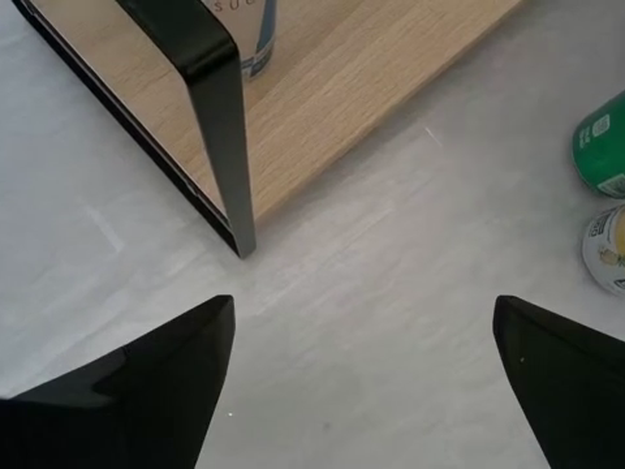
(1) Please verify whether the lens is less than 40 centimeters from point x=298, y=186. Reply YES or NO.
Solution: YES.
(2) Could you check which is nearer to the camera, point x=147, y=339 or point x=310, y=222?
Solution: point x=147, y=339
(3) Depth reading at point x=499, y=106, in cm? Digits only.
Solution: 28.5
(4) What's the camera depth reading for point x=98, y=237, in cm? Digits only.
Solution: 23.1
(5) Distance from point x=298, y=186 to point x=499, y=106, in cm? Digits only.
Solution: 17.0
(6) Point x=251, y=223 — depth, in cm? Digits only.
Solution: 17.5
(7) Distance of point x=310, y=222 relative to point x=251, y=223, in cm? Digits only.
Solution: 7.7
